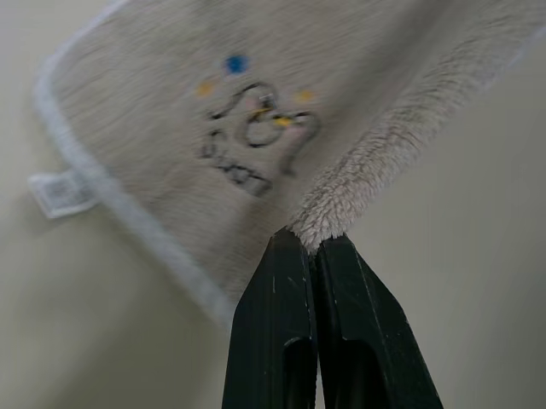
1. how far away is point (245, 228) from the camera in this shot
11.5 cm
2. please estimate depth for point (490, 25)
9.1 cm
3. Say the depth of point (229, 371).
5.6 cm
4. I need to know: is point (219, 216) nearer the camera than point (287, 28) is? Yes or no?
yes
